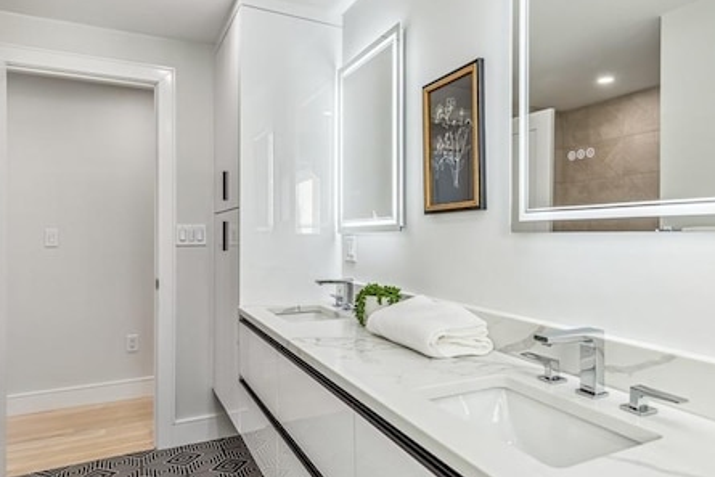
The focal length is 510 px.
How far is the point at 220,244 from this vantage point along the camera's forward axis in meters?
2.71

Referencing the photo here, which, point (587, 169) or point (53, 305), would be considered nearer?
point (587, 169)

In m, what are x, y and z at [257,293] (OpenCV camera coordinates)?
(-0.45, 0.25, 2.33)

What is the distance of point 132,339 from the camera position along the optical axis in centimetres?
355

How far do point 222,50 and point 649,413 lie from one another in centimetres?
254

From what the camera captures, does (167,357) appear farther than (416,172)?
Yes

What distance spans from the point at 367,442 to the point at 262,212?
58.7 inches

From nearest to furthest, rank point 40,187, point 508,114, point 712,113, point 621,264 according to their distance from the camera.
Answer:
point 712,113 → point 621,264 → point 508,114 → point 40,187

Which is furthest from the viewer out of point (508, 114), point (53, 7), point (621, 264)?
point (53, 7)

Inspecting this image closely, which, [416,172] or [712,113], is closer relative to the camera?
[712,113]

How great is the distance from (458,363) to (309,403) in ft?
1.36

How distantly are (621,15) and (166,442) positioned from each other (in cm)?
279

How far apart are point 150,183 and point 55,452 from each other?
1.74 metres

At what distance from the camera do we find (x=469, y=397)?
114 centimetres

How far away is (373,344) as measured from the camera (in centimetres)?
151

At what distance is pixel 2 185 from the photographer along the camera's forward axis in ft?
7.62

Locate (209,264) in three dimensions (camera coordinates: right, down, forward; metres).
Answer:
(-0.83, 0.14, 2.90)

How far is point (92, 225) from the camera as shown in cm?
346

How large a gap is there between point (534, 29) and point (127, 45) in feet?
7.41

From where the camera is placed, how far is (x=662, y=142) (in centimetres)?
100

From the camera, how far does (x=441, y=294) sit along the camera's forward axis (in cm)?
171

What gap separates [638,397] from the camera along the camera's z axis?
3.04ft

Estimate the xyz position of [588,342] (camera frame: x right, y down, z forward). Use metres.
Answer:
(0.48, 0.21, 1.03)
